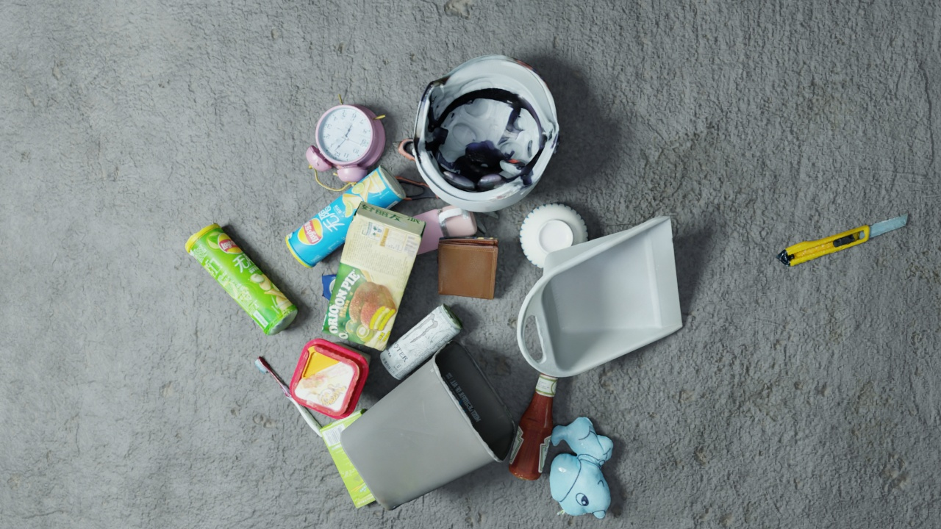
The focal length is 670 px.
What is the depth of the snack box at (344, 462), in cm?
120.6
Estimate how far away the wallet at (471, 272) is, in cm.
114.3
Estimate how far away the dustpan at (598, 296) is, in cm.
106.6
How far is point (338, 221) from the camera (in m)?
1.120
